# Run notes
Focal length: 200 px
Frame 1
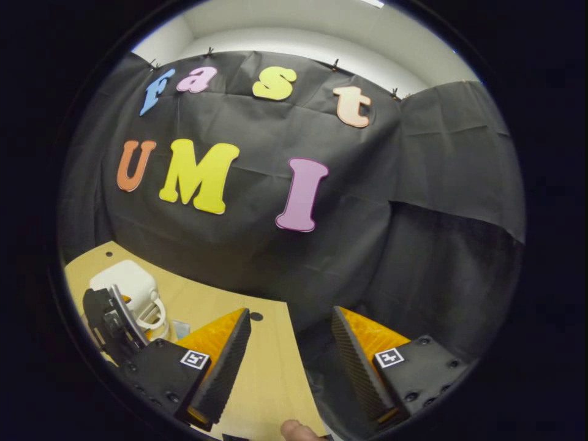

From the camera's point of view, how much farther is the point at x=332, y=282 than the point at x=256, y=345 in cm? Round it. 34 cm
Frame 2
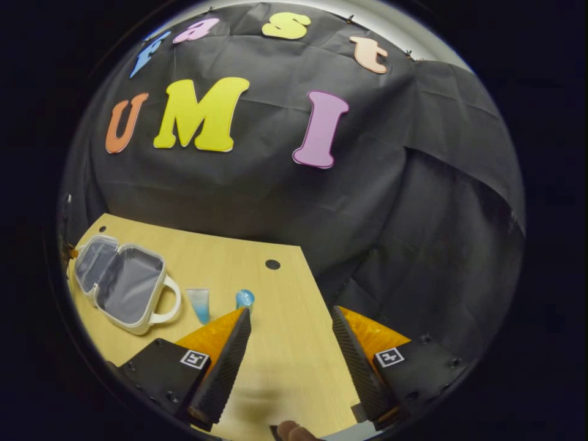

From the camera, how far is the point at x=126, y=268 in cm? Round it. 41 cm
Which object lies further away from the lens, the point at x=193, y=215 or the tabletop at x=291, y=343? The point at x=193, y=215
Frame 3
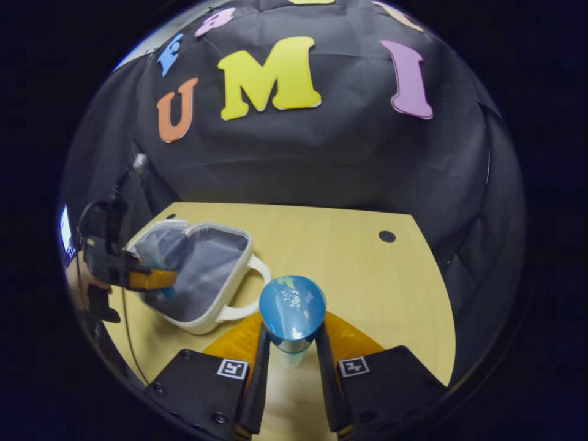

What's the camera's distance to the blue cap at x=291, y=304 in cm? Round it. 9 cm
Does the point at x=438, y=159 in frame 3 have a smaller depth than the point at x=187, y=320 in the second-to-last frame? No
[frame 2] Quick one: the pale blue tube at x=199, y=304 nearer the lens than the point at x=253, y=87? Yes
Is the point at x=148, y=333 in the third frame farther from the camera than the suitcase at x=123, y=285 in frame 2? No
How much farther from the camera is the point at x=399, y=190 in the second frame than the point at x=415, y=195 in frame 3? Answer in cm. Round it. 20 cm
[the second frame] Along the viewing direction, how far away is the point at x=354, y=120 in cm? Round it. 67 cm
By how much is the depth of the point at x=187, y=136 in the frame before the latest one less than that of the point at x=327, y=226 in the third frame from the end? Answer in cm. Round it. 23 cm
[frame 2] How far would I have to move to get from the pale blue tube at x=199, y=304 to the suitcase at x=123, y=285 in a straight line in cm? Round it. 27 cm
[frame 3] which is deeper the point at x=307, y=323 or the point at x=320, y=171 The point at x=320, y=171
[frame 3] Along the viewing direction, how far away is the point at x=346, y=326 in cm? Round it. 11 cm
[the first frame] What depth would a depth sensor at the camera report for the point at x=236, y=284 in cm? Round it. 81 cm
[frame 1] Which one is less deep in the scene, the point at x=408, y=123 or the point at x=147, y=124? The point at x=147, y=124
